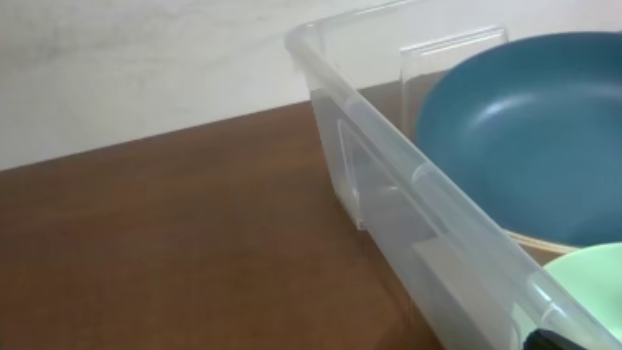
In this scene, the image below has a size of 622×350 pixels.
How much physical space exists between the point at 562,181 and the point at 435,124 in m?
0.093

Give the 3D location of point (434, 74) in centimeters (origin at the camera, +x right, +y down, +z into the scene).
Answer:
(10.3, -8.4, 45.8)

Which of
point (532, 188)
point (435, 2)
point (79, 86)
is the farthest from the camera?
point (79, 86)

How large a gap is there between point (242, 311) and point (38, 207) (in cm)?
28.3

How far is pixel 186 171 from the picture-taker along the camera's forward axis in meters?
0.531

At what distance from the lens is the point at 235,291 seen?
1.215ft

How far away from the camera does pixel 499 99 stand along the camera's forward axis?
1.368 feet

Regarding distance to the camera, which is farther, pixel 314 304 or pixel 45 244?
pixel 45 244

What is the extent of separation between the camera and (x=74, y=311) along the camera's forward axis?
374 millimetres

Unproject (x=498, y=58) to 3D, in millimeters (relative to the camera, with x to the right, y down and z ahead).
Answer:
(140, -88, 413)

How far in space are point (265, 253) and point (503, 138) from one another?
7.74 inches

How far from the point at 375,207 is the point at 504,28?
0.204m

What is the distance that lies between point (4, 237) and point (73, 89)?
188 mm

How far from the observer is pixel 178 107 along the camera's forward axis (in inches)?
24.14

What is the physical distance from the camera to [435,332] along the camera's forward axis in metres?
0.312

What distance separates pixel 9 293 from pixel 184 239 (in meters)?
0.144

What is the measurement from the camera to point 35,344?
351 millimetres

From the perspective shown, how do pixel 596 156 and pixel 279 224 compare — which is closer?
pixel 596 156

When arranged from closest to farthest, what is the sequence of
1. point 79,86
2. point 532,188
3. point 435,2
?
point 532,188
point 435,2
point 79,86

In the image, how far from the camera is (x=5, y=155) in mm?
597

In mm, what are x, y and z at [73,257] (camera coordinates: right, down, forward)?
(-200, 69, 433)

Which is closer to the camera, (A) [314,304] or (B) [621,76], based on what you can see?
(A) [314,304]

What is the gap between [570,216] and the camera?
1.166ft
